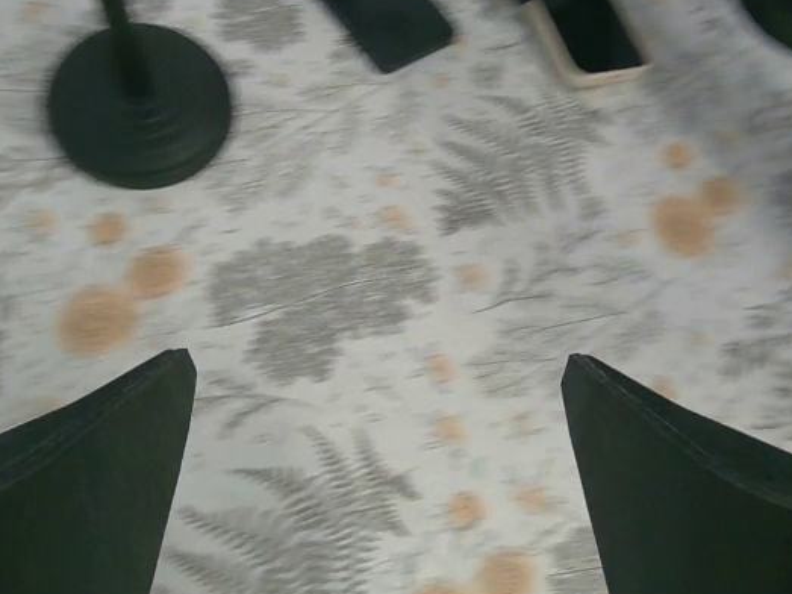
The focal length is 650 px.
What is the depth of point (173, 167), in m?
0.38
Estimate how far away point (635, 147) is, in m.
0.45
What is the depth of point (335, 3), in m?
0.45
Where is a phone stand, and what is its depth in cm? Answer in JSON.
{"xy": [399, 28], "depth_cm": 44.8}
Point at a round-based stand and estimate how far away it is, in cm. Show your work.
Position in the image: (140, 141)
Edges: (47, 106), (232, 106)
Apparent size = 232 - 47 = 185 px
Actual size: about 10.5 cm
Distance from the camera = focal length * actual size / apparent size = 650 * 10.5 / 185 = 36.9 cm
